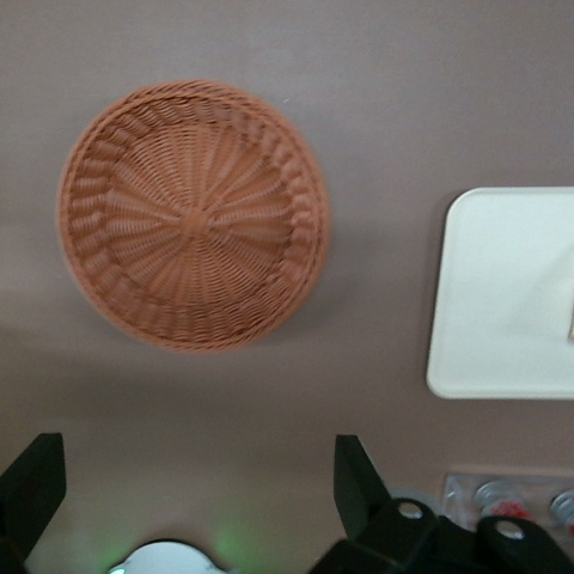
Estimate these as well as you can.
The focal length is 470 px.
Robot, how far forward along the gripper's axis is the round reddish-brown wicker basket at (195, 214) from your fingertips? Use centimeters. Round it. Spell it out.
thirty-nine centimetres

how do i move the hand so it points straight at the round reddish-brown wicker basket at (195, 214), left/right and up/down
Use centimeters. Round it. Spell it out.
three centimetres left, then eight centimetres up

